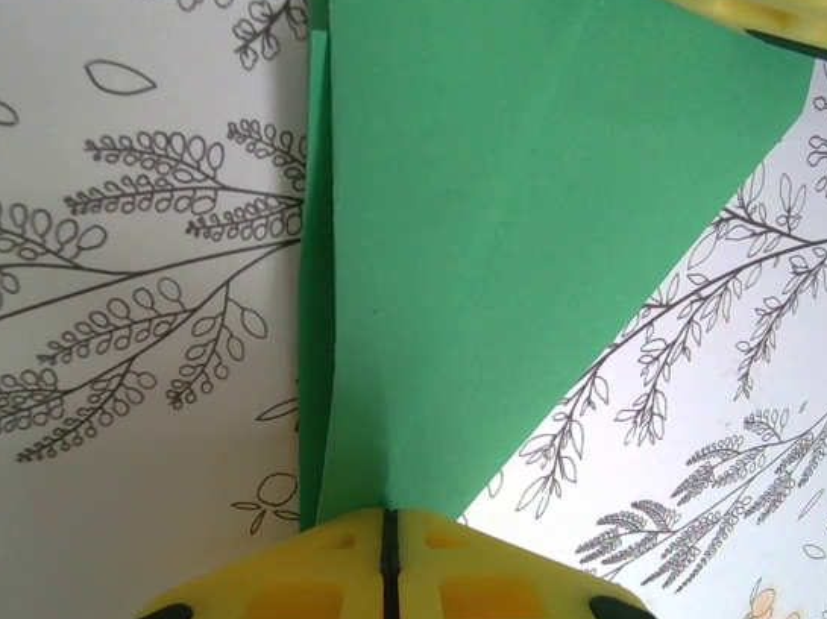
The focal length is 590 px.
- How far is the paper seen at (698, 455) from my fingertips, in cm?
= 7.7
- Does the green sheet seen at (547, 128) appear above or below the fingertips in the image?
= above
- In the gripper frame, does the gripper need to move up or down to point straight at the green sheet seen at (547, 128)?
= up
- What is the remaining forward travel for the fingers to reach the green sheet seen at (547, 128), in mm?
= 26
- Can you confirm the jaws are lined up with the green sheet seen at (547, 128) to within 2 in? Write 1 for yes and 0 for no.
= 0
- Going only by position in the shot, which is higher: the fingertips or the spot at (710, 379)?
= the spot at (710, 379)
